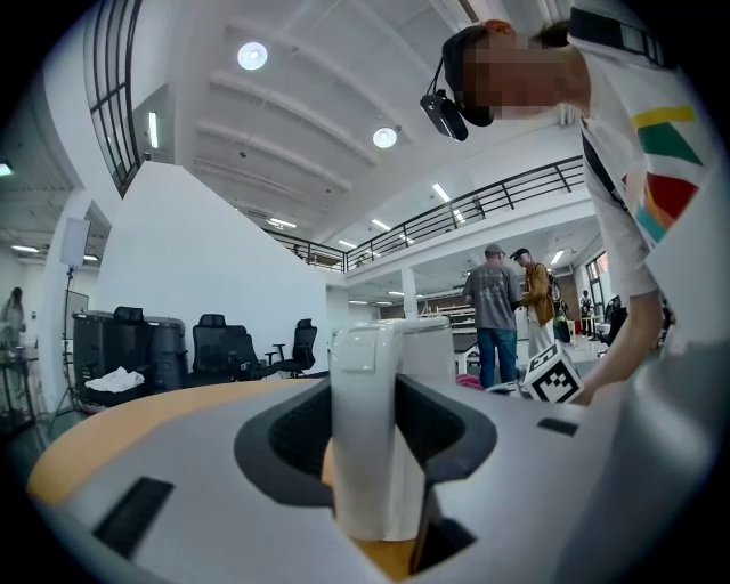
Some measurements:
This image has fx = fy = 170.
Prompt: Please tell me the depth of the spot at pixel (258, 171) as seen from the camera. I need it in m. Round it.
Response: 4.7 metres

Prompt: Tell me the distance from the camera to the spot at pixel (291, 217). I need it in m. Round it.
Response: 7.2 metres

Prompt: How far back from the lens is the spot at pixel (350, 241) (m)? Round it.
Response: 8.6 metres

